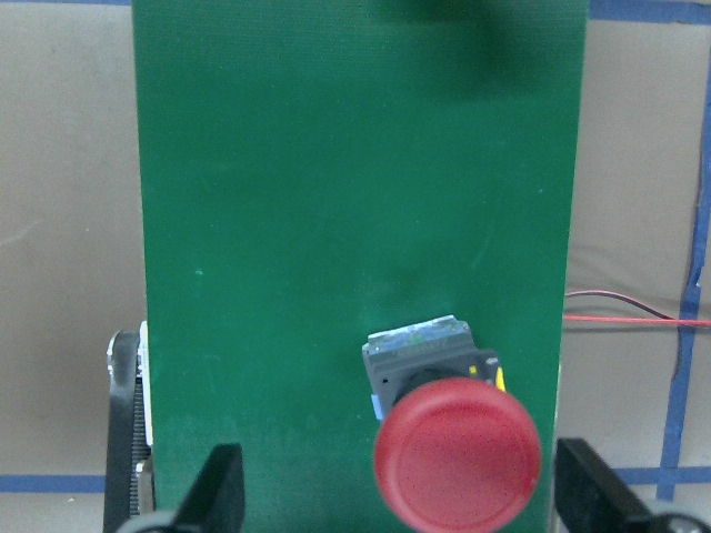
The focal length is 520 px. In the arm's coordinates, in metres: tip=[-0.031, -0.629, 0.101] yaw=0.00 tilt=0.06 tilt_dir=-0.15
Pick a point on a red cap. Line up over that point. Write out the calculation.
Red cap: pixel (456, 455)
Where the gripper would land: (395, 452)
Offset right in the image ≈ 0.013 m
Offset up in the image ≈ 0.010 m
Image right, in the arm's axes = (cos(yaw), sin(yaw)) = (cos(0.00), sin(0.00)) = (1.000, 0.000)
Image up, in the arm's axes = (-sin(yaw), cos(yaw)) = (0.000, 1.000)
Move = offset right · image right + offset up · image up = 0.013 · (1.000, 0.000) + 0.010 · (0.000, 1.000) = (0.013, 0.010) m
Goal = tip + move = (-0.031, -0.629) + (0.013, 0.010) = (-0.018, -0.619) m
Length of the move = √(0.013² + 0.010²) = 0.016 m
Lined up to begin with (within 0.02 m)? 0.016 < 0.02, so yes
